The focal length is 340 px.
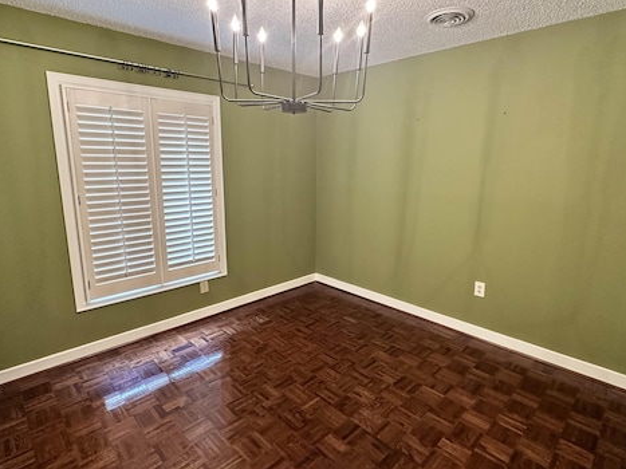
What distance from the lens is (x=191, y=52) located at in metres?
2.70

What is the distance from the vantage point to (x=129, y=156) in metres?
2.46

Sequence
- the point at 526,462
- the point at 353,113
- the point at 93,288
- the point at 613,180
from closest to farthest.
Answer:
1. the point at 526,462
2. the point at 613,180
3. the point at 93,288
4. the point at 353,113

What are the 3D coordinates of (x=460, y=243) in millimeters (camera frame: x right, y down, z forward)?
(1220, 67, 2812)

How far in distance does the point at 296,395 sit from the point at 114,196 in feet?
6.08

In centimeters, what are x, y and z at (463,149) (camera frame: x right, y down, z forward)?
(120, -69, 270)

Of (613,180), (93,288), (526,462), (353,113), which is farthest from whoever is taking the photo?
(353,113)

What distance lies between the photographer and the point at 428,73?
2.80 meters

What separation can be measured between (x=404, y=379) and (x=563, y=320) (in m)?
1.20

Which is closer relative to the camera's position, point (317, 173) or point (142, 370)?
point (142, 370)

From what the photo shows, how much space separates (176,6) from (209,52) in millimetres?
801

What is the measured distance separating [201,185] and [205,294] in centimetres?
98

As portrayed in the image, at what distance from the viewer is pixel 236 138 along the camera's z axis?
309 centimetres

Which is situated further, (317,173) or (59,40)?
(317,173)

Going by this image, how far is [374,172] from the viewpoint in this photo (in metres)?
3.31

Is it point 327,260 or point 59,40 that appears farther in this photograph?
point 327,260

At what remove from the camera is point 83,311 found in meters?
2.46

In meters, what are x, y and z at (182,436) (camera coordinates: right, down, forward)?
(-0.68, 1.05, 1.82)

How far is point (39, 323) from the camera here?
7.55ft

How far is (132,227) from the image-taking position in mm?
2566

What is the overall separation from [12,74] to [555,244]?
11.9 ft

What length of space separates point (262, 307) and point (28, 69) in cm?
249

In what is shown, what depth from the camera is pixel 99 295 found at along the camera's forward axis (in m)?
2.51
